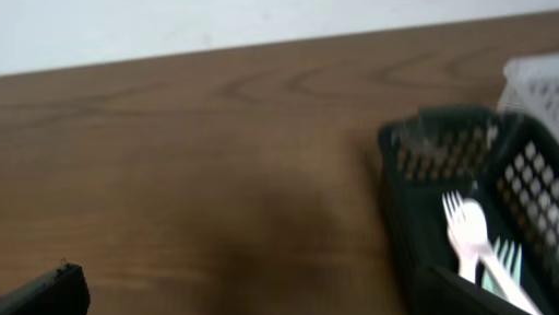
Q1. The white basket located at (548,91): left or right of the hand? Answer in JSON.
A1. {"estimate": "right"}

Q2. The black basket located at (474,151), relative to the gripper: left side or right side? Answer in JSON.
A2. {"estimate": "right"}

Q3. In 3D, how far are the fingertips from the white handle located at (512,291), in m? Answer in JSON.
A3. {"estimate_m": 0.275}

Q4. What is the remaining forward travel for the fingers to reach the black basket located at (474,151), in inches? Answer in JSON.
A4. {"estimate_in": 8.3}

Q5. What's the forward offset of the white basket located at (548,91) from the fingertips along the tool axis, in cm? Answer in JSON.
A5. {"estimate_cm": 25.9}

